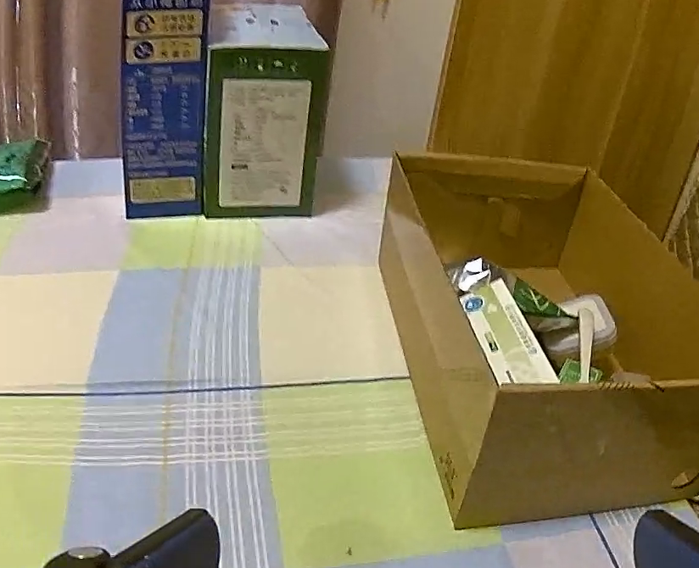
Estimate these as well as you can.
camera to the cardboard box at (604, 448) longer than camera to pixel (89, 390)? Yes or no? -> no
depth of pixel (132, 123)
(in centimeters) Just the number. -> 64.4
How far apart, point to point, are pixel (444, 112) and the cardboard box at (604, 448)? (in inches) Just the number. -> 24.8
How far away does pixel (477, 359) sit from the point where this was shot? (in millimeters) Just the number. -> 358
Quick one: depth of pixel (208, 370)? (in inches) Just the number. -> 20.2
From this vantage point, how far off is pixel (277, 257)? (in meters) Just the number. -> 0.666
